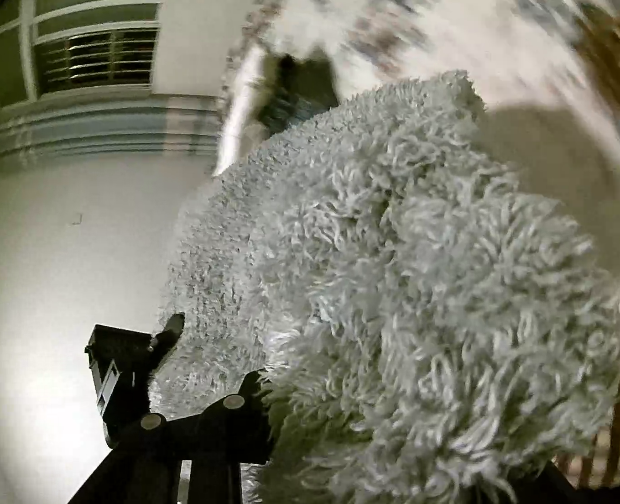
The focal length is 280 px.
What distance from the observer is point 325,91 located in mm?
448

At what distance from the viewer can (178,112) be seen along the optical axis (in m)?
1.89

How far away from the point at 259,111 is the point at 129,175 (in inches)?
90.74

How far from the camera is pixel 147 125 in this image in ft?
6.24

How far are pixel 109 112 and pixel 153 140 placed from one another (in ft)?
1.82

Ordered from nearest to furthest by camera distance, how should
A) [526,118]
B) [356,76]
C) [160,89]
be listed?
[526,118]
[356,76]
[160,89]

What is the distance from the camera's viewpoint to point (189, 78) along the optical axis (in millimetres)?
1754

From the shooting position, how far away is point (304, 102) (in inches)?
19.15

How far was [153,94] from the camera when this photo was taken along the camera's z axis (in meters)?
1.76

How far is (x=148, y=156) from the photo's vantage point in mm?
2282

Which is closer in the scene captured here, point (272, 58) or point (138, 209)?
point (272, 58)

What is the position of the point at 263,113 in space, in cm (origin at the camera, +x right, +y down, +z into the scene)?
(-9.0, -26.2, 48.7)

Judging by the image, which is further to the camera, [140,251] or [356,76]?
[140,251]

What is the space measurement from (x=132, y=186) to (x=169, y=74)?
102.4 centimetres

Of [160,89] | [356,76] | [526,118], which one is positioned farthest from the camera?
[160,89]

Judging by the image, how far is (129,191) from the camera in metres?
2.09

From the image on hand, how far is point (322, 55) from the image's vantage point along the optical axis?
17.66 inches

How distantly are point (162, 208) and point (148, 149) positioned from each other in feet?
1.97

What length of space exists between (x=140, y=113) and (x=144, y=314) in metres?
1.56

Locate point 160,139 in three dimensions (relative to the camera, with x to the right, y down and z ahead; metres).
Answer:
(-1.312, -1.010, 2.103)

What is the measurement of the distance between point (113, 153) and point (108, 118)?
0.46m

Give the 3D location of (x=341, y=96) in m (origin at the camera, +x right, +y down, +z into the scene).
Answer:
(0.046, -0.253, 0.410)
